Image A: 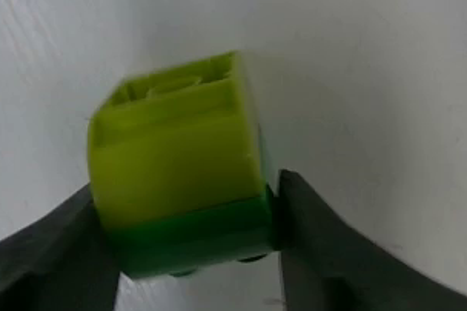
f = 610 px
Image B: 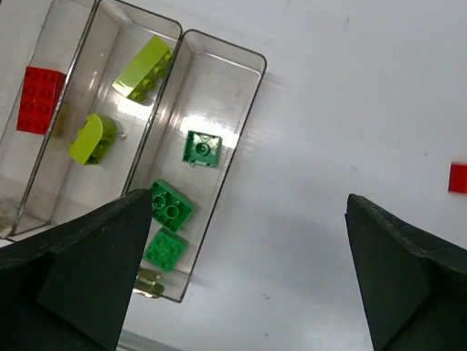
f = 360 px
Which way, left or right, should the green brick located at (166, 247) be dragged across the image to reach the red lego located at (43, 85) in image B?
Left
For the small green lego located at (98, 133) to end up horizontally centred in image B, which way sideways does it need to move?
Right
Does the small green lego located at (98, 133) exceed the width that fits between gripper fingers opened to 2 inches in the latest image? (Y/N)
N
